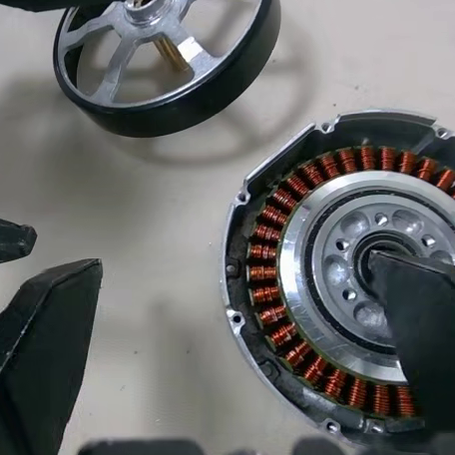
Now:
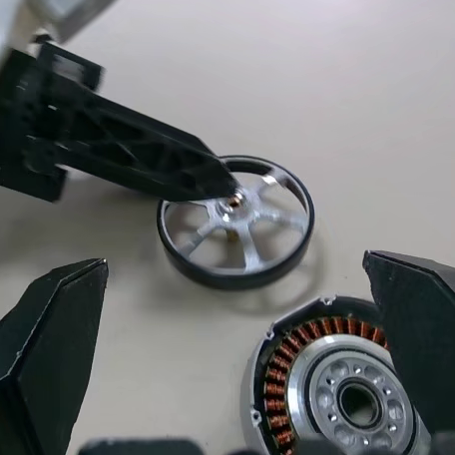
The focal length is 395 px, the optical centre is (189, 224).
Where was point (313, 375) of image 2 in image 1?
[316, 241]
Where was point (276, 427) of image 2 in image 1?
[270, 324]
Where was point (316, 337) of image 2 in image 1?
[316, 185]
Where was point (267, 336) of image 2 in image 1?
[241, 201]
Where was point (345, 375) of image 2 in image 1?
[364, 232]
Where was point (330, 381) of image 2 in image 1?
[342, 245]
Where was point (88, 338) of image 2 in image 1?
on the gripper
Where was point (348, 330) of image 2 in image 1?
[364, 165]
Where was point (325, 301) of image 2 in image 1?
[324, 128]
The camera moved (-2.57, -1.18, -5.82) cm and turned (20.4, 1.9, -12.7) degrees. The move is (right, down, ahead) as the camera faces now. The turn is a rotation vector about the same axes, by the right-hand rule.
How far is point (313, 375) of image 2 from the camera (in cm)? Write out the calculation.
In image 1: (316, 241)
Lens distortion: small
With the camera's turn undone = (316, 241) rotated by (-20.4, -1.9, 12.7) degrees = (289, 418)
Disparity in y = 418 − 375 = 43 px
Pixels from centre = 418 − 224 = 194 px
Depth = (focal length × move down − pixels from centre × move ahead) ÷ disparity = (395 × (-1.18) − 194 × (-5.82)) ÷ 43 = (-466.1 − (-1129.08)) ÷ 43 = 662.98 ÷ 43 = 15.4 cm
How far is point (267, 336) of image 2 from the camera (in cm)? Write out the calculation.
In image 1: (241, 201)
Lens distortion: small
With the camera's turn undone = (241, 201) rotated by (-20.4, -1.9, 12.7) degrees = (218, 355)
Disparity in x = 218 − 267 = -49 px
Pixels from centre = 218 − 189 = 29 px
Depth = (focal length × move right − pixels from centre × move ahead) ÷ disparity = (395 × (-2.57) − 29 × (-5.82)) ÷ (-49) = (-1015.15 − (-168.78)) ÷ (-49) = -846.37 ÷ (-49) = 17.3 cm
